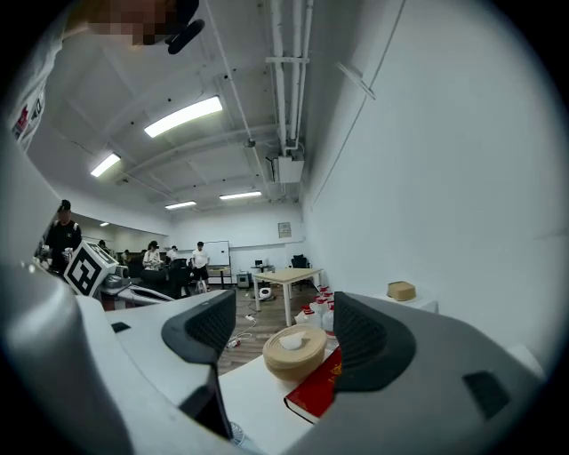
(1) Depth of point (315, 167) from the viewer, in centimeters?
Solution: Maybe 250.8 centimeters.
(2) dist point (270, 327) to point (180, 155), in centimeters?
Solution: Somewhere around 393.0 centimeters.
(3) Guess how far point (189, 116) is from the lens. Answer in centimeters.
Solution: That's 121.9 centimeters.
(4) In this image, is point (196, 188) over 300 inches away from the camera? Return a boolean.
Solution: false
